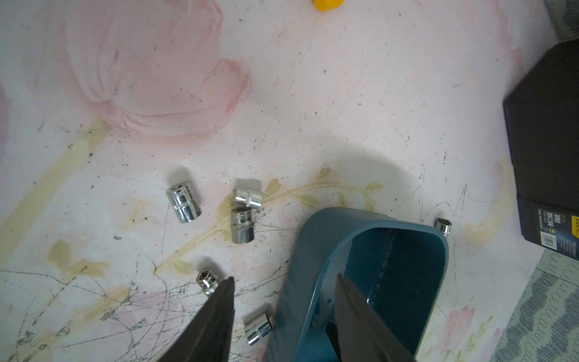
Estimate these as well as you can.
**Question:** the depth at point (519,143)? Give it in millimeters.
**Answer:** 323 millimeters from the camera.

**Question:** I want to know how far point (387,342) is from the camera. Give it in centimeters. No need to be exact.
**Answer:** 6 centimeters from the camera.

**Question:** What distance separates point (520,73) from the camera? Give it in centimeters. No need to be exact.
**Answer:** Roughly 31 centimeters.

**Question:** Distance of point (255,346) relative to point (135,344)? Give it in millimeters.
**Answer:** It comes to 116 millimeters.

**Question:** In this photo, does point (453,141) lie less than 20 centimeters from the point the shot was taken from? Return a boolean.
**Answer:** false

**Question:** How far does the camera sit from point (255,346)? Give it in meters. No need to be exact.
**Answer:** Maybe 0.23 meters.

